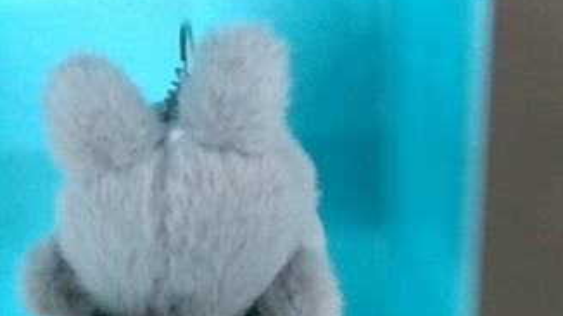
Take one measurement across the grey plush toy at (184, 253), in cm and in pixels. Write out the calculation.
Real size ≈ 6.6 cm
Opposite edges: (21, 287), (322, 226)
Apparent size = √((322 - 21)² + (287 - 226)²) = 307 px
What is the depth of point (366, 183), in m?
0.309
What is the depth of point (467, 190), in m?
0.205
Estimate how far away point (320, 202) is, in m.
0.313
